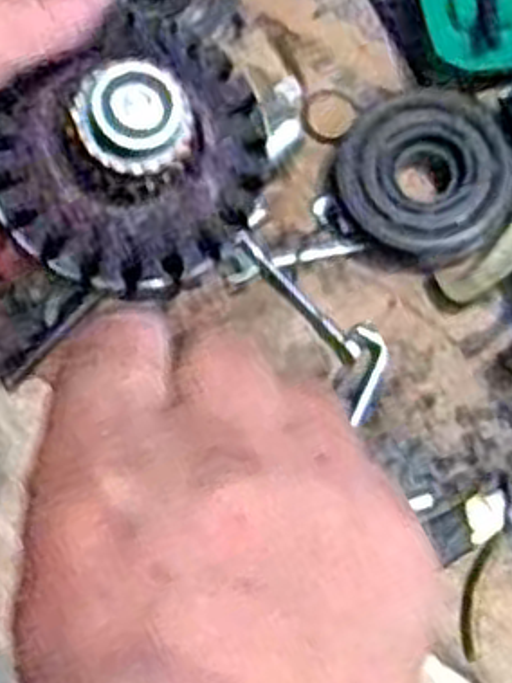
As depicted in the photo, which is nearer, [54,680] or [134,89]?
[54,680]

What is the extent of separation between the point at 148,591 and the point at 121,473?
2.2 cm

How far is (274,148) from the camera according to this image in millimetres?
825

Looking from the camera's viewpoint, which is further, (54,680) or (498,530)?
(498,530)

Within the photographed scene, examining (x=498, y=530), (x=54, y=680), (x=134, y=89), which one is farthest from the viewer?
(x=498, y=530)

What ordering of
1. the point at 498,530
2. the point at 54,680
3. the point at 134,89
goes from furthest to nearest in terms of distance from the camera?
1. the point at 498,530
2. the point at 134,89
3. the point at 54,680

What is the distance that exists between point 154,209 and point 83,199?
0.02 metres

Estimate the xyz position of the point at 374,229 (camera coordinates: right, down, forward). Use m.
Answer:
(0.074, -0.070, 0.782)

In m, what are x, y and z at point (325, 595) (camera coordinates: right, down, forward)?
(0.013, 0.048, 0.237)

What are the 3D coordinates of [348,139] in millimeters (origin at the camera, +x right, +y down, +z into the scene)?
(60, -130, 807)

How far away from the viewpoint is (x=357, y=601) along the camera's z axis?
0.24 m

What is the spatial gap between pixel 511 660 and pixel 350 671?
540 millimetres

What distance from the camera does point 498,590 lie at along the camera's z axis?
753mm

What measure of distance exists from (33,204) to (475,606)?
495mm

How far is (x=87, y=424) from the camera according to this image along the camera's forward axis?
238 millimetres

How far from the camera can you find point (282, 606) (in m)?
0.23

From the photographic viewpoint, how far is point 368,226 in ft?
2.57

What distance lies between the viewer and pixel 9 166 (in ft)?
1.12

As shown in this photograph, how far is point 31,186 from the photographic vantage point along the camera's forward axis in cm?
34.3

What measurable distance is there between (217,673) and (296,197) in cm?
62.0

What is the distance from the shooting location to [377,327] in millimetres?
805

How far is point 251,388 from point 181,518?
3.7 cm
